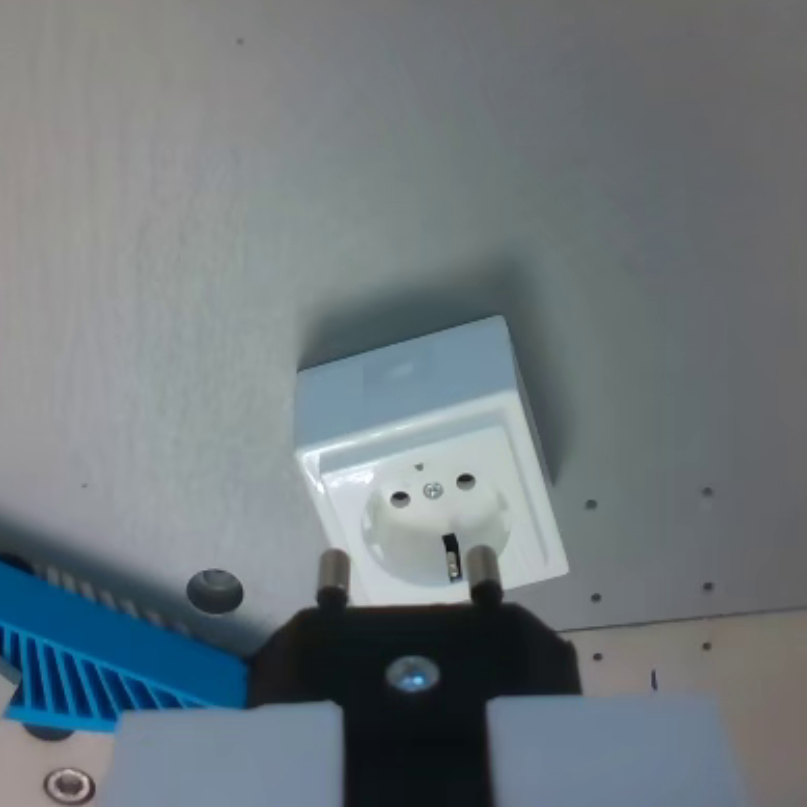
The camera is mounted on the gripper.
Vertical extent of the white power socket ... 4.8 cm.
